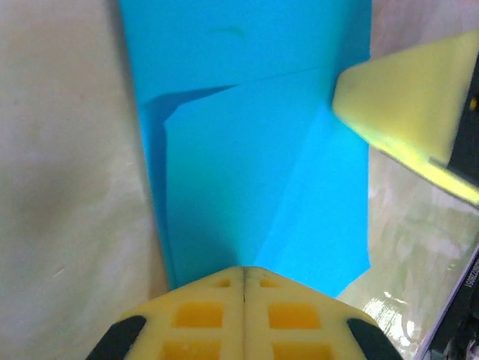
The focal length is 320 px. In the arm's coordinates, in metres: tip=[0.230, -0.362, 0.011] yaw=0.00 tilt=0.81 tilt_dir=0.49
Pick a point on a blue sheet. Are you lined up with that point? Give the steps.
Blue sheet: pixel (239, 50)
Spot straight below the gripper: (244, 263)
Gap right in the picture ≈ -0.004 m
Gap up in the picture ≈ 0.060 m
Picture right, in the arm's axes = (cos(yaw), sin(yaw)) = (cos(0.00), sin(0.00)) = (1.000, 0.000)
Picture up, in the arm's axes = (-sin(yaw), cos(yaw)) = (0.000, 1.000)
Move = gap right × picture right + gap up × picture up = -0.004 × (1.000, 0.000) + 0.060 × (0.000, 1.000) = (-0.004, 0.060) m
New position = tip + move = (0.230, -0.362) + (-0.004, 0.060) = (0.226, -0.302) m
Distance to move = √((-0.004)² + 0.060²) = 0.060 m
Lined up (within 0.02 m)? 0.060 ≥ 0.02, so no
